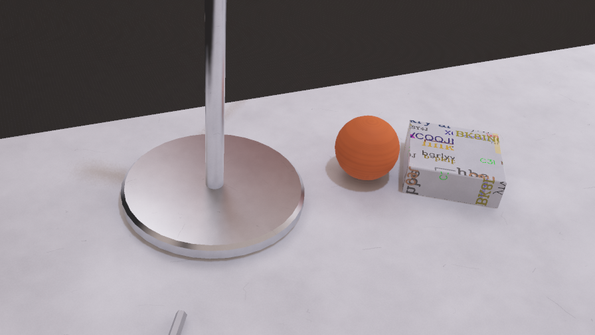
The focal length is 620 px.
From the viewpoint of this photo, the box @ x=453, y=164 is 0.54 m away.
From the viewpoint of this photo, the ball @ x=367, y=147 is 0.52 m away.
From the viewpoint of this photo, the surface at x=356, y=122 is 0.53 m away.
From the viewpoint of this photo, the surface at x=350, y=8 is 2.58 m away.
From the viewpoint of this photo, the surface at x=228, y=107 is 0.64 m away.
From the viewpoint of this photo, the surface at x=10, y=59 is 2.01 m away.
